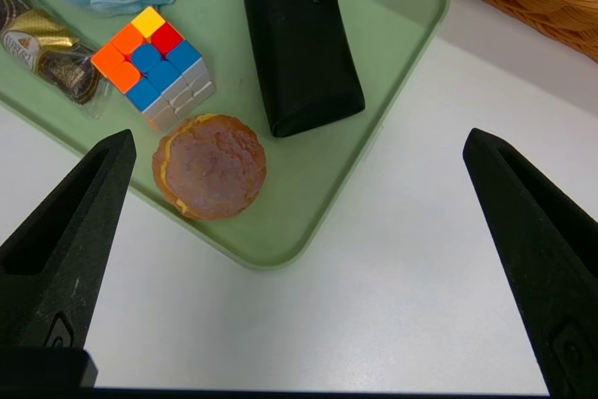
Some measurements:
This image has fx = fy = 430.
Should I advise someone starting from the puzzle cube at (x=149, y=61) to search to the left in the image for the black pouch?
no
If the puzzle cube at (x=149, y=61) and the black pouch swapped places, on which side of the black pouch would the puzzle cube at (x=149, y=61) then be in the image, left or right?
right
